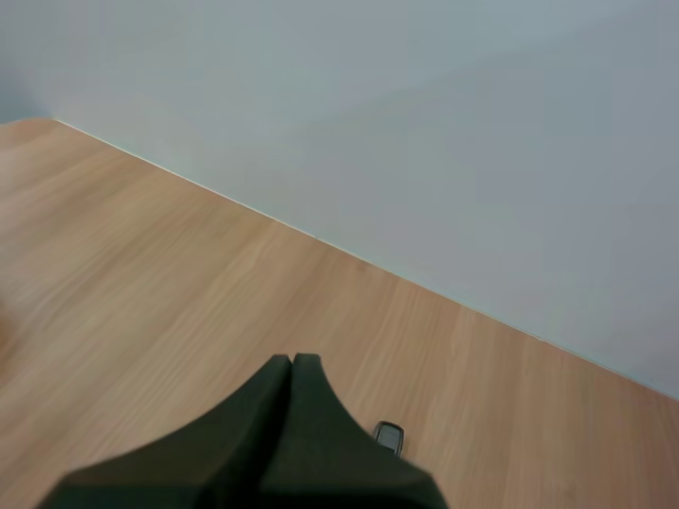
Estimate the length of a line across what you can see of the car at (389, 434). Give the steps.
Real size ≈ 2.6 cm
Opposite edges: (376, 426), (402, 443)
Size in pixels = √((402 - 376)² + (443 - 426)²) = 31 px
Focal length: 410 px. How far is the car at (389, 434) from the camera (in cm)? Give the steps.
Depth = focal length × real size / size in pixels = 410 × 2.6 / 31 = 34.4 cm
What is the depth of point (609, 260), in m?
0.40
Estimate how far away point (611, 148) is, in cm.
33.6
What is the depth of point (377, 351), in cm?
43.9
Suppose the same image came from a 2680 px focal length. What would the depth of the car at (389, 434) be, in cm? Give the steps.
Depth = focal length × real size / size in pixels = 2680 × 2.6 / 31 = 224.8 cm
